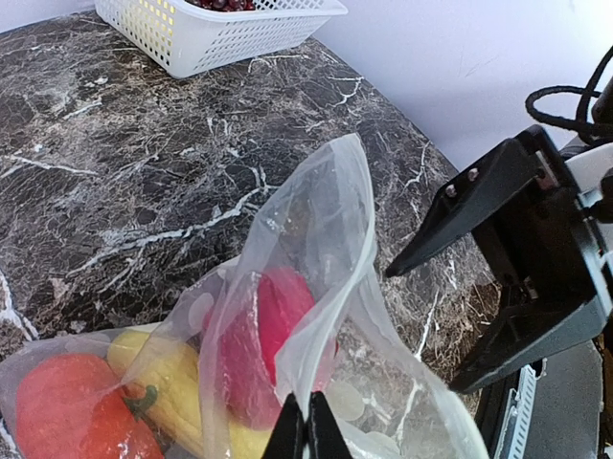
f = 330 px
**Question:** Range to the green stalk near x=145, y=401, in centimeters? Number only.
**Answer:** 14.8

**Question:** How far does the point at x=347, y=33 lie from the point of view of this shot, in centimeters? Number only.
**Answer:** 59.3

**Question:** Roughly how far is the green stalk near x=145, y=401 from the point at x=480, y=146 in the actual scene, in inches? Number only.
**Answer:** 26.7

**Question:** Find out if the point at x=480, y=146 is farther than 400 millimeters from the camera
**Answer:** yes

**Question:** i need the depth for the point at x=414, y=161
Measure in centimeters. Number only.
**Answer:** 48.3

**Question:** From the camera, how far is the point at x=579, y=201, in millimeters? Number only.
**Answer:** 117

